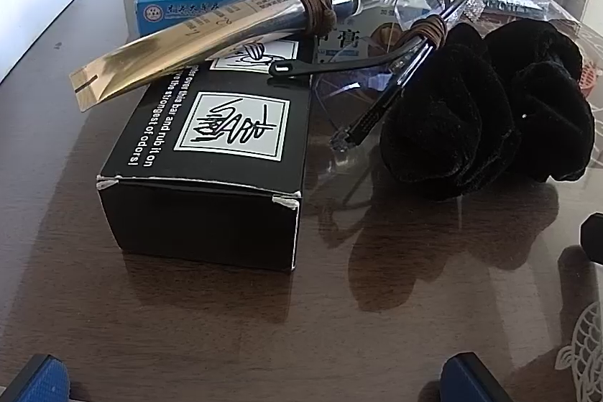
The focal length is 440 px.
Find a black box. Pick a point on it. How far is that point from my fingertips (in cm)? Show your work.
Where the fingertips would meet: at (249, 349), depth ≈ 13.1 cm
Black box: at (211, 159), depth ≈ 12.1 cm
Forward = object depth − fingertip depth = 12.1 − 13.1 = -1.0 cm
Right of the fingertips ≈ -1.0 cm
Down from the fingertips ≈ -5.5 cm
Straight-line distance = √(forward² + right² + down²) = √((-1.0)² + (-1.0)² + (-5.5)²) = 5.7 cm
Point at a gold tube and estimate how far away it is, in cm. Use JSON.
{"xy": [205, 42], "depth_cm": 15.2}
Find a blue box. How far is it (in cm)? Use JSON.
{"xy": [190, 3], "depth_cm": 18.3}
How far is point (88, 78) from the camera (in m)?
0.150
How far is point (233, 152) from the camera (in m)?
0.123
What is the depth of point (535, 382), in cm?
11.1
